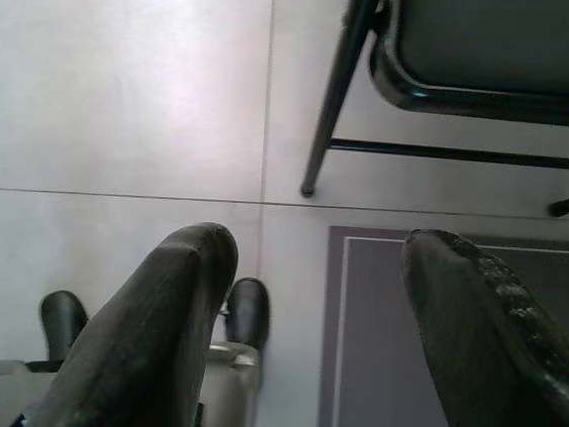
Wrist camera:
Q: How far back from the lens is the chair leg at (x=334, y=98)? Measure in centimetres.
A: The depth is 38.4 centimetres.
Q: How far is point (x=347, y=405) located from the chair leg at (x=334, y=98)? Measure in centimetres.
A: My estimate is 49.2 centimetres.
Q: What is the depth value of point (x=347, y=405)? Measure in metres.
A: Its depth is about 0.647 metres.
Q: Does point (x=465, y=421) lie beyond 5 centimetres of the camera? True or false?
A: True.
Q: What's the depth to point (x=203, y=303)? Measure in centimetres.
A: The camera is 7.8 centimetres from point (x=203, y=303).
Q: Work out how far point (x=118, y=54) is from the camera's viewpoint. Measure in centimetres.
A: I'd estimate 65.8 centimetres.
